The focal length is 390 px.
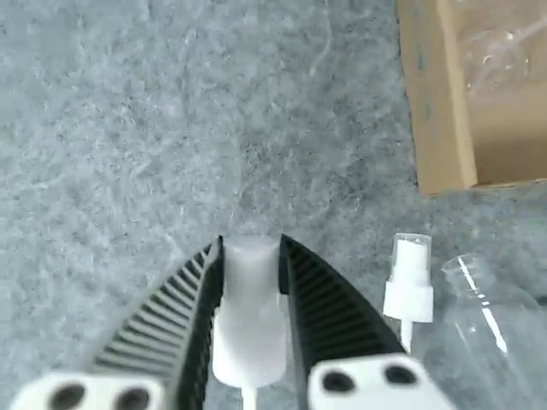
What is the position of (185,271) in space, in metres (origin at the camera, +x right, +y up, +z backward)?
(-0.026, -0.019, -0.115)

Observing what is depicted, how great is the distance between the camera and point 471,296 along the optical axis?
196 mm

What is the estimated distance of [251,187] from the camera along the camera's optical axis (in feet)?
0.675

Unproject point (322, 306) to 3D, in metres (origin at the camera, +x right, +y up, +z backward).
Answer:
(0.013, -0.026, -0.102)

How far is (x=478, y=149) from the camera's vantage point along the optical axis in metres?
0.205

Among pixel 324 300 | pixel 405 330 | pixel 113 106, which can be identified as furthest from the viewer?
pixel 113 106

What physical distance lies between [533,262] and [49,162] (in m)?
0.263

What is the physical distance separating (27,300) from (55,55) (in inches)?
5.52

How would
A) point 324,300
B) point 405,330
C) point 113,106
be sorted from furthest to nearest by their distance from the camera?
point 113,106
point 405,330
point 324,300

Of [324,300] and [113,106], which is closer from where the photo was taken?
[324,300]

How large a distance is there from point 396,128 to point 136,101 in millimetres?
144

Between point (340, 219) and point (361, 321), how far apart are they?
0.110 meters

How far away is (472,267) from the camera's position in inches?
7.76

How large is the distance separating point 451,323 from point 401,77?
13.1 cm

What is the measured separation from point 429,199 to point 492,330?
0.238 ft

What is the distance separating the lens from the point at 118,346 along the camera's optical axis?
0.086 m

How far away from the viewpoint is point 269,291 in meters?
0.131

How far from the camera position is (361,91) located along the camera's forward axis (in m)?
0.208

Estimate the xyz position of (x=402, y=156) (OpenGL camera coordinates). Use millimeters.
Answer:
(68, 27, -204)

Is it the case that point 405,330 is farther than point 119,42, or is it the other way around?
point 119,42

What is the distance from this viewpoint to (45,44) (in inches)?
9.00

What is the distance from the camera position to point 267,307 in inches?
5.19
